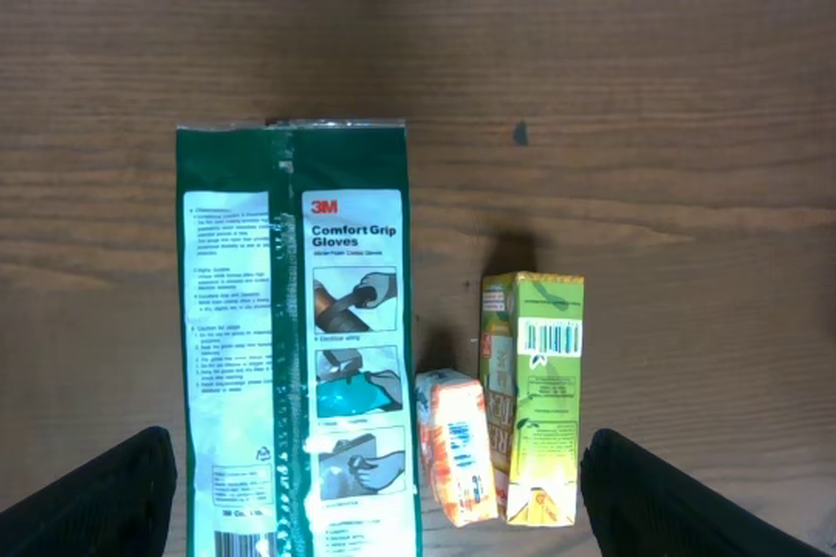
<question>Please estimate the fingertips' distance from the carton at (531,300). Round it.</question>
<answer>About 7 in straight-line.</answer>
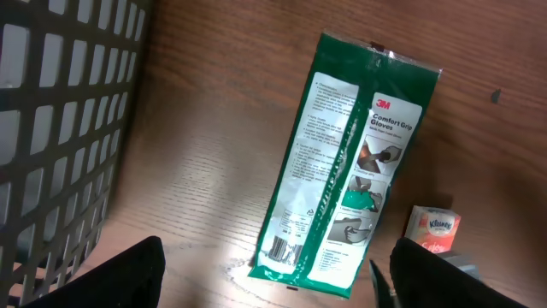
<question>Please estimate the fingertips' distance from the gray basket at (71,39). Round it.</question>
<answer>About 6 in straight-line.</answer>
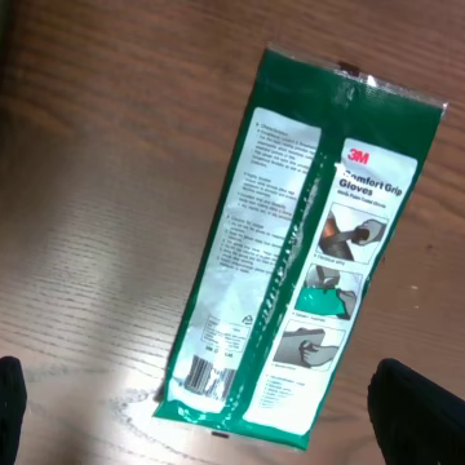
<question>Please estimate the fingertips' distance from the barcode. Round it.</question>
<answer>About 10 in straight-line.</answer>
